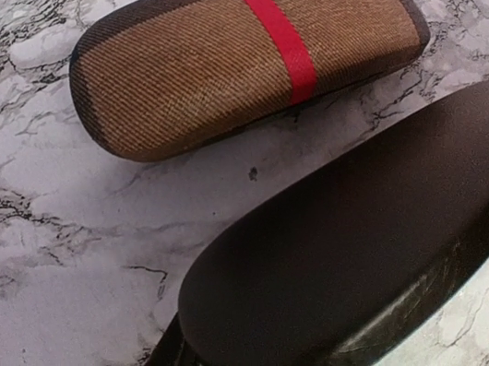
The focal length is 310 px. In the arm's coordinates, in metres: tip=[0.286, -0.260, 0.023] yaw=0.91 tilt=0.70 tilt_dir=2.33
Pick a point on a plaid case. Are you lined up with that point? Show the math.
Plaid case: at (216, 53)
Where the gripper would land if lowered straight down: (223, 302)
Offset right in the image: about -0.004 m
Offset up in the image: about 0.080 m
Image right, in the arm's axes = (cos(yaw), sin(yaw)) = (cos(0.91), sin(0.91)) = (0.614, 0.790)
Image up, in the arm's axes = (-sin(yaw), cos(yaw)) = (-0.790, 0.614)
Move = offset right * image right + offset up * image up = -0.004 * (0.614, 0.790) + 0.080 * (-0.790, 0.614) = (-0.066, 0.046) m
Goal = tip + move = (0.286, -0.260) + (-0.066, 0.046) = (0.220, -0.214) m
Distance to move = sqrt((-0.066)^2 + 0.046^2) = 0.080 m
Lined up (within 0.02 m)? 0.080 >= 0.02, so no
